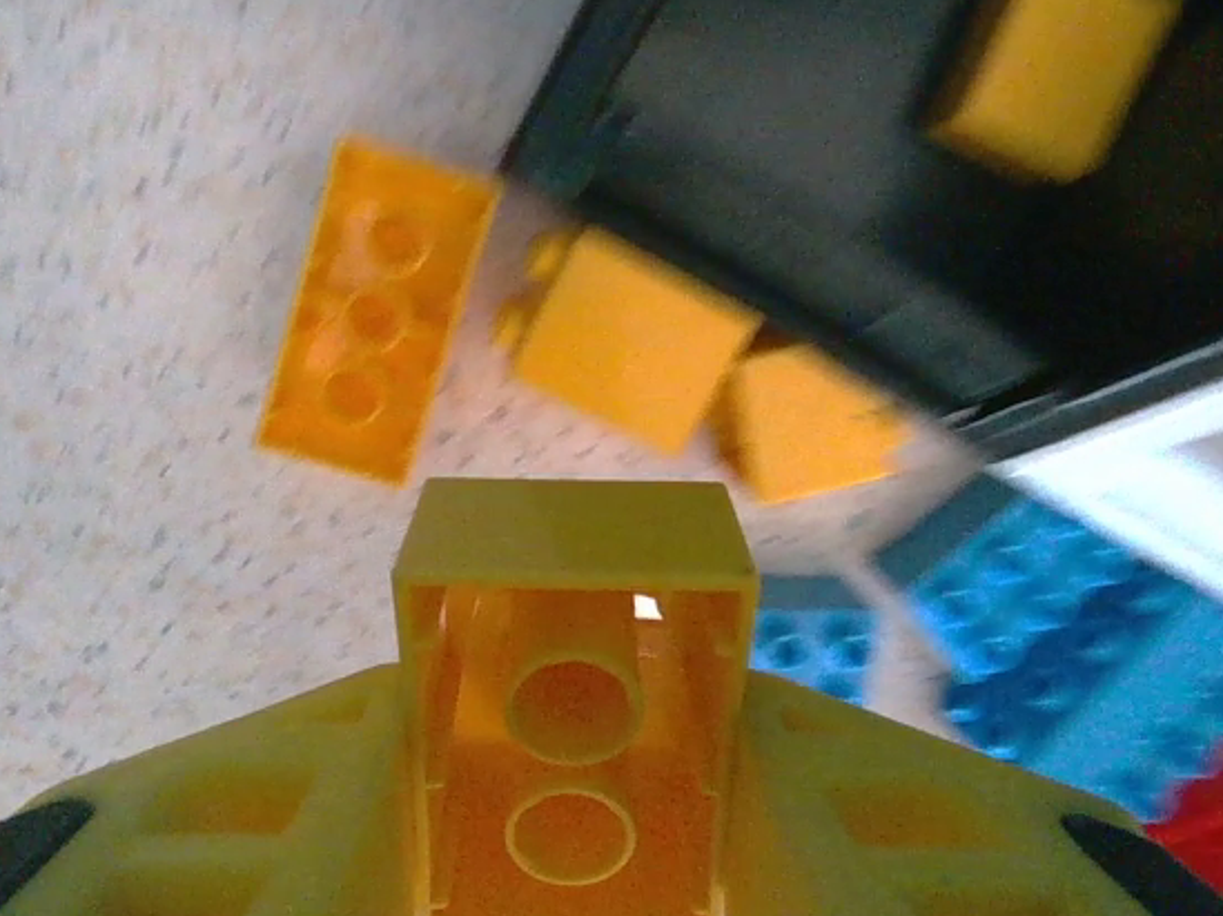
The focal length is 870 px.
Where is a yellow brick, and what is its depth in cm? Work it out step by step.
Position in the image: (1077, 21)
Endpoints: (983, 13), (1137, 92)
Apparent size = √((1137 - 983)² + (92 - 13)²) = 173 px
Real size ≈ 3.5 cm
Depth = focal length × real size / apparent size = 870 × 3.5 / 173 = 17.6 cm
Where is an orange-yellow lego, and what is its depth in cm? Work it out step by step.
Position in the image: (404, 221)
Endpoints: (330, 463), (420, 162)
Apparent size = √((420 - 330)² + (463 - 162)²) = 314 px
Real size ≈ 6.2 cm
Depth = focal length × real size / apparent size = 870 × 6.2 / 314 = 17.2 cm
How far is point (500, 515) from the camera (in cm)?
8.7
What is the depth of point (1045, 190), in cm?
19.0
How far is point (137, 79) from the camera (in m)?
0.175
